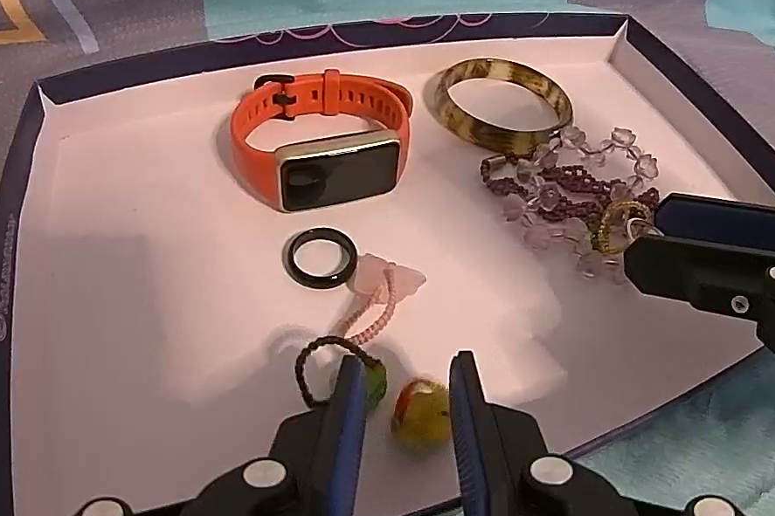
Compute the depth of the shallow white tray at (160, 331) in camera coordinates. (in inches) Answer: Its depth is about 5.8 inches.
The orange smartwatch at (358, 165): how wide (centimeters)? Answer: About 6.1 centimeters across.
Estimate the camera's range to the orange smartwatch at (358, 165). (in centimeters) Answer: 17.8 centimeters, roughly.
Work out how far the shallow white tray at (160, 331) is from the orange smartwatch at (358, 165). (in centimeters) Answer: Close to 8.3 centimeters.
